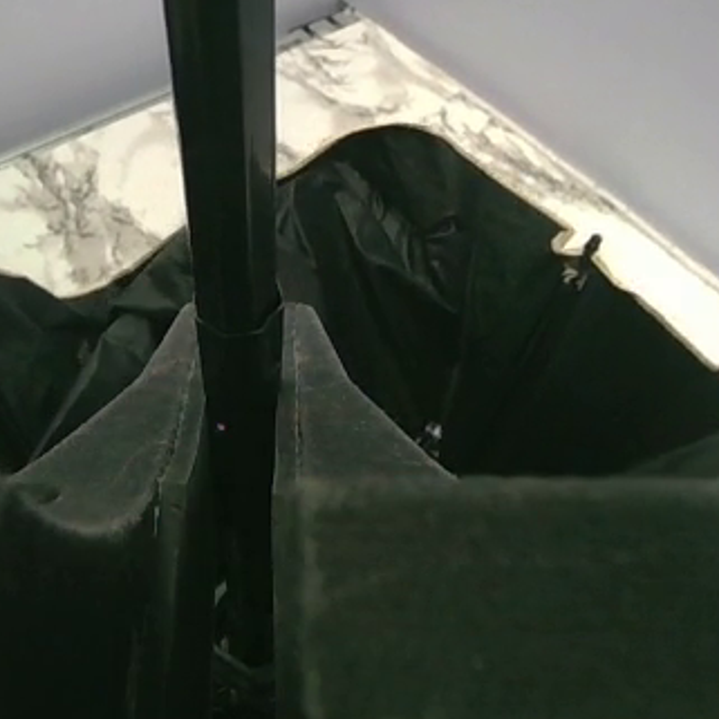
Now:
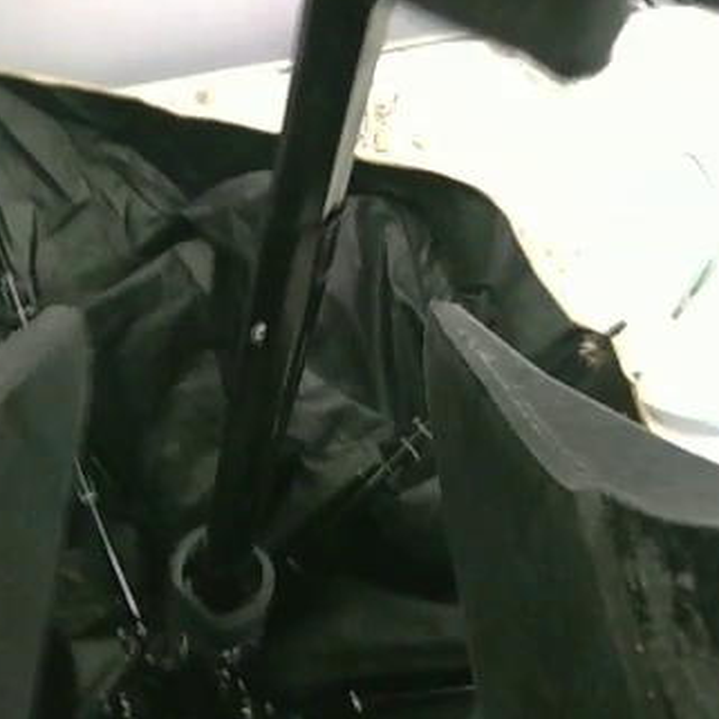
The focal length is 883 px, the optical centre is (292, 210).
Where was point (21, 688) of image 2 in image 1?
on the gripper
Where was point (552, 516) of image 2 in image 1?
on the gripper
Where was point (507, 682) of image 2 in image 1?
on the gripper
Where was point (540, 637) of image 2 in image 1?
on the gripper
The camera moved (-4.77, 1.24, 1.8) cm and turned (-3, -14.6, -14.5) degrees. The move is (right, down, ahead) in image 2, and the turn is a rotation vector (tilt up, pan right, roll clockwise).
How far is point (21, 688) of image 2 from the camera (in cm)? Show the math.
In image 1: it moves with the camera, so can't triangulate
Depth ≈ 11.0 cm
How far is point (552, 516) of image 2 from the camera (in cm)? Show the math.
In image 1: it moves with the camera, so can't triangulate
Depth ≈ 7.6 cm
